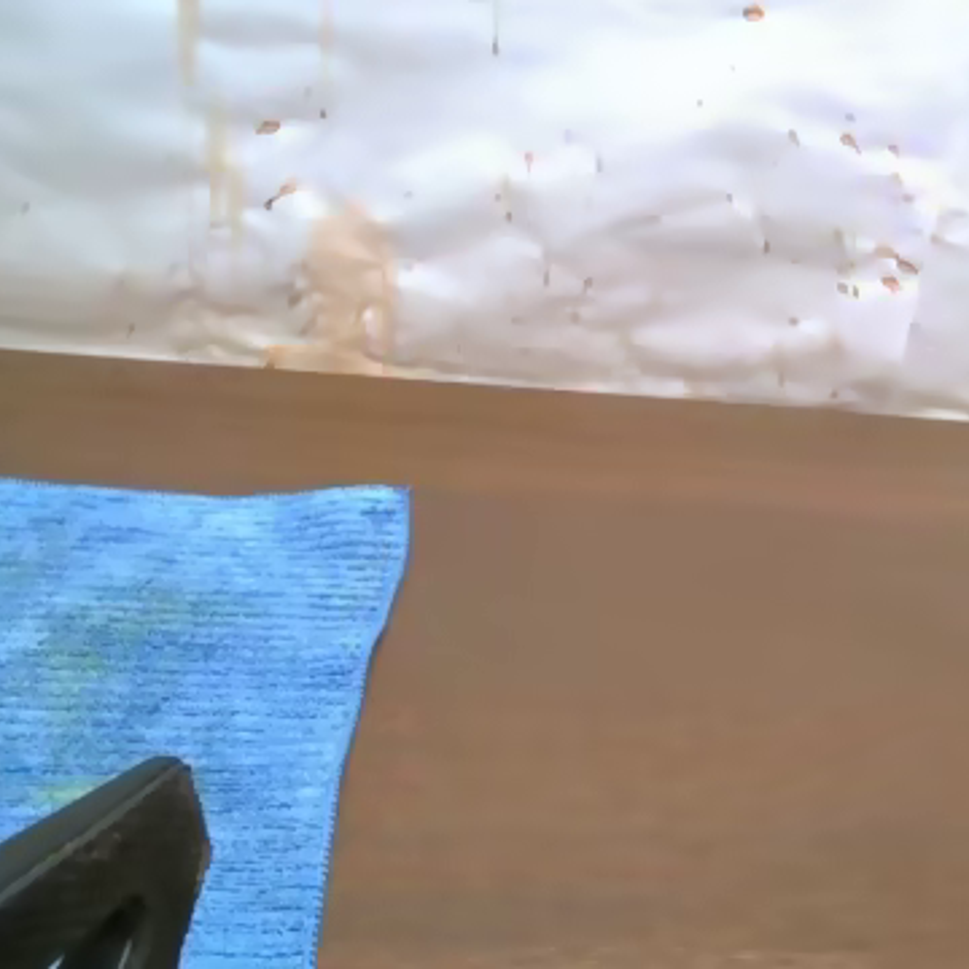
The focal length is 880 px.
Is the cloth seen at (9, 633) still farther away than 9 cm along the line the tool tip is pointing? yes
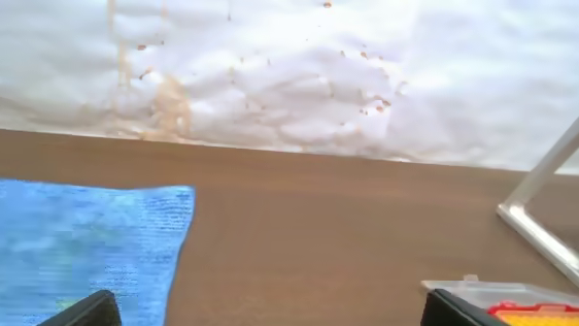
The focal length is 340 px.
Is the cloth seen at (46, 242) still farther away than 8 cm along the line the tool tip is pointing? yes
